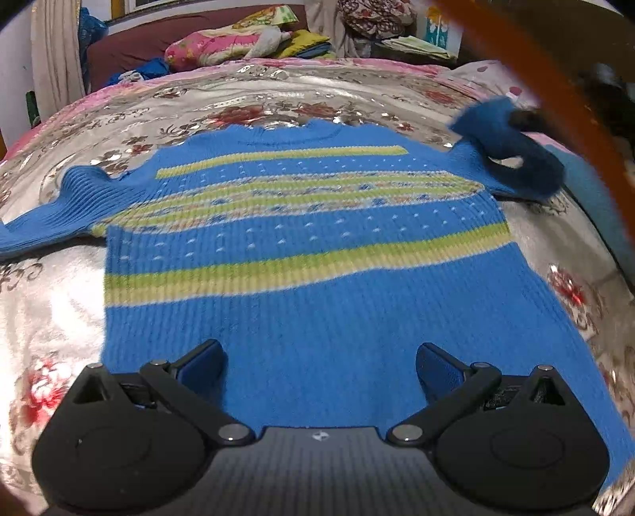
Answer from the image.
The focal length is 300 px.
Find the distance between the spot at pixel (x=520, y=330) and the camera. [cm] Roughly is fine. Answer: 16cm
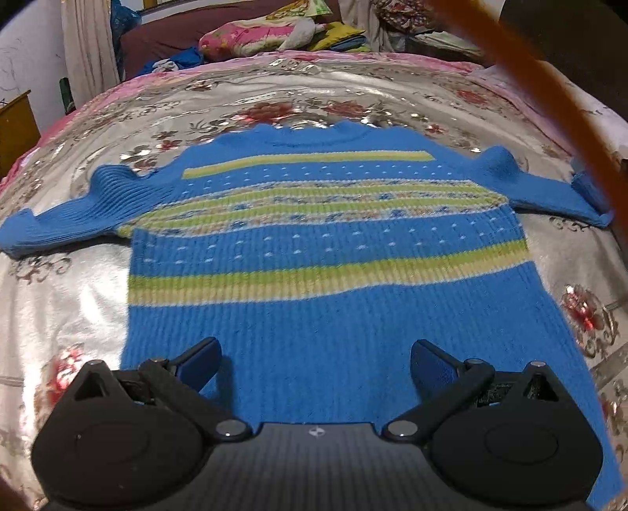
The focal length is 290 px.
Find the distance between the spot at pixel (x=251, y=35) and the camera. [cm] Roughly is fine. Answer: 118cm
